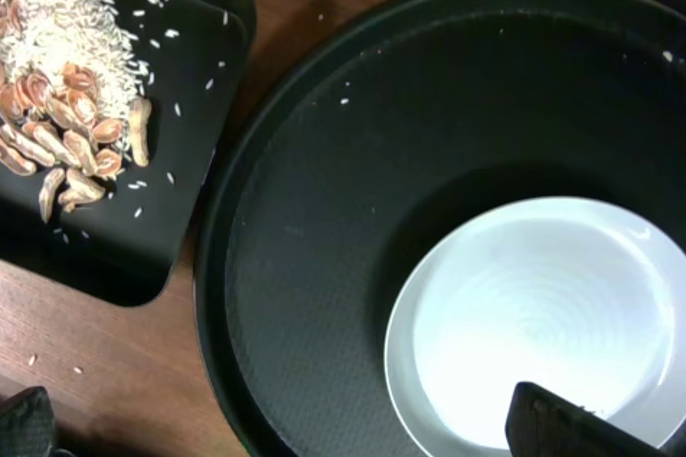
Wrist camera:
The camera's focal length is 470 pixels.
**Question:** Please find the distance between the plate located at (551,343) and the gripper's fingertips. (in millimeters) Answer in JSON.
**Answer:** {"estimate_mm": 263}

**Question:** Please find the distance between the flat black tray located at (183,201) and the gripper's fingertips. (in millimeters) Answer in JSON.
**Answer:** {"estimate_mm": 218}

